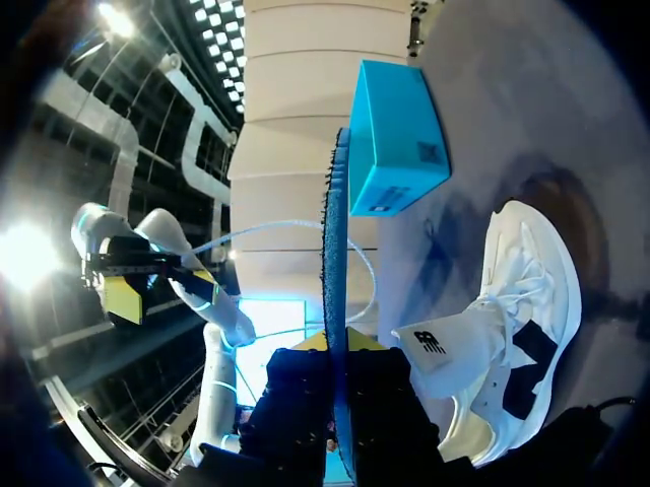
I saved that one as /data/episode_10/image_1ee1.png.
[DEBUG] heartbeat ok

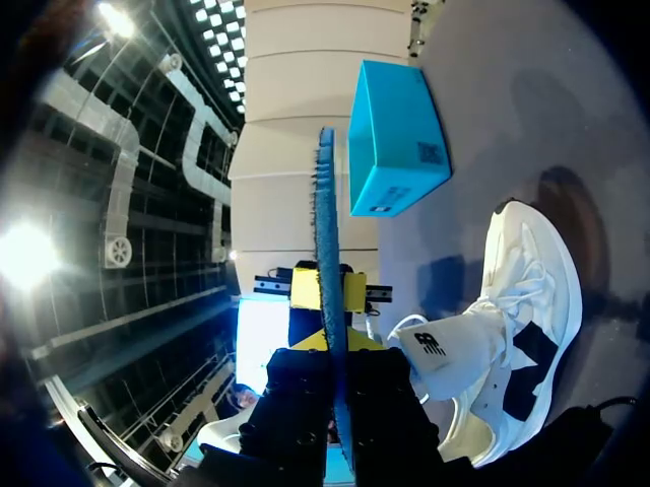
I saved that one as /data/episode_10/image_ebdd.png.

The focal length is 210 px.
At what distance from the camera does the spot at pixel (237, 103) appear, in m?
4.76 m
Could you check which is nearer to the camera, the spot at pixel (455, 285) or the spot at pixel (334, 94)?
the spot at pixel (455, 285)
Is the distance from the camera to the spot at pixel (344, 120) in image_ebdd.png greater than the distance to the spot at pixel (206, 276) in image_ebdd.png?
no
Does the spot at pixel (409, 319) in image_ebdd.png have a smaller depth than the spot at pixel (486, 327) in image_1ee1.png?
no
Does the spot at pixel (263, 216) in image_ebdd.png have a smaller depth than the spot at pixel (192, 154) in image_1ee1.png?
yes
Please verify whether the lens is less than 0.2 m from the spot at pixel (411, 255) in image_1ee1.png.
no
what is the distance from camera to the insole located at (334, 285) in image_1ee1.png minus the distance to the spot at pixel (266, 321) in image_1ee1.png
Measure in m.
-1.70 m
